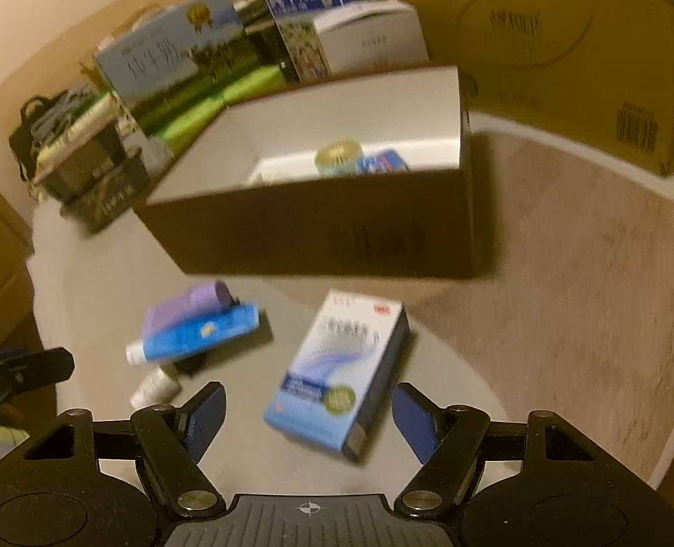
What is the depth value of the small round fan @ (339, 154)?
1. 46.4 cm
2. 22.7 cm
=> 1.
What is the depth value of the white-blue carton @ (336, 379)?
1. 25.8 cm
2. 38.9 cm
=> 1.
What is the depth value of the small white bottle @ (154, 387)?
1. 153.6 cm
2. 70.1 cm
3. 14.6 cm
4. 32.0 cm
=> 4.
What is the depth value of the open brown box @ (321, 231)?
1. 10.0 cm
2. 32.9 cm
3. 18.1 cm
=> 2.
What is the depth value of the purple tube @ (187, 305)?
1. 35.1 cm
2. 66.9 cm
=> 1.
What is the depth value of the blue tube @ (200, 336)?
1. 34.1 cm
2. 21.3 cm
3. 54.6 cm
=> 1.
